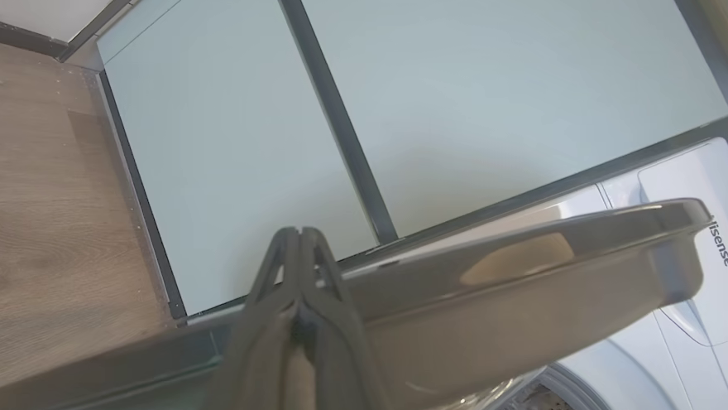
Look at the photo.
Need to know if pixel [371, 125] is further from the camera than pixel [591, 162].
Yes
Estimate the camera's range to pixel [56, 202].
65.3 centimeters
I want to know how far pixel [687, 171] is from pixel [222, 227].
60.8 centimeters
